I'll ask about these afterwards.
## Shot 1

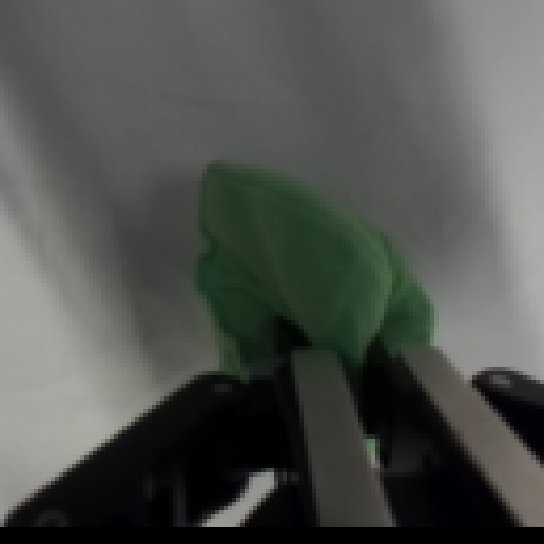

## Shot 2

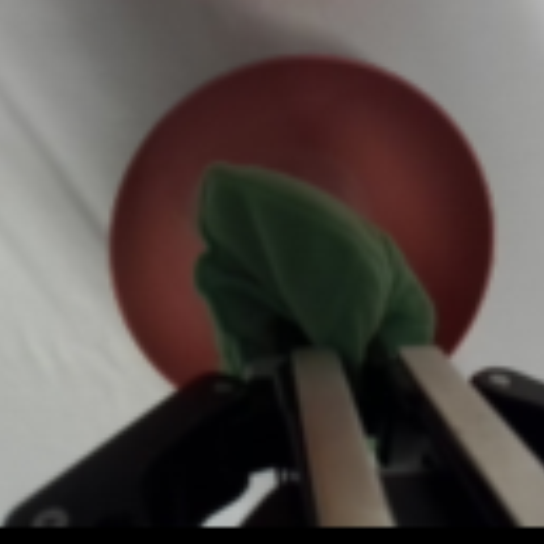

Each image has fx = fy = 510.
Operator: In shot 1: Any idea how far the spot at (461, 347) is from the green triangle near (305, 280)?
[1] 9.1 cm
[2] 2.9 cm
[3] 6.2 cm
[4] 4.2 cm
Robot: [1]
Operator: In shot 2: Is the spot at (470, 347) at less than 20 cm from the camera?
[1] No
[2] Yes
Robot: [1]
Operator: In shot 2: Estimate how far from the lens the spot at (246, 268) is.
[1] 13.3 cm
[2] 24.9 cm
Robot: [1]
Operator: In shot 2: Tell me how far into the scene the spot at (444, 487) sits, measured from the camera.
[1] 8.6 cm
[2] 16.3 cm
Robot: [1]
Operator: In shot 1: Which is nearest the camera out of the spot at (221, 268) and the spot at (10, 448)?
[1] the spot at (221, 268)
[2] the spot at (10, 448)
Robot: [1]
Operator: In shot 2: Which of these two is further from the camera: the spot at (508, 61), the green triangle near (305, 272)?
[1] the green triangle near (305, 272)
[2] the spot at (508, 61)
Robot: [2]
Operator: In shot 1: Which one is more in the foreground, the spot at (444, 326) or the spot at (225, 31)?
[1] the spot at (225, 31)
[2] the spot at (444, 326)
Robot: [1]
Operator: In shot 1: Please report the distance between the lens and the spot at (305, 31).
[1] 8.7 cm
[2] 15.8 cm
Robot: [2]
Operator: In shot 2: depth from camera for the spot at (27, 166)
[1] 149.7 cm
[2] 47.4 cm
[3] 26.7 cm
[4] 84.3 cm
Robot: [3]
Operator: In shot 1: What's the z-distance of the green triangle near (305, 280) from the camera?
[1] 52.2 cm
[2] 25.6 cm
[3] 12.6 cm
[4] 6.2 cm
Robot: [3]
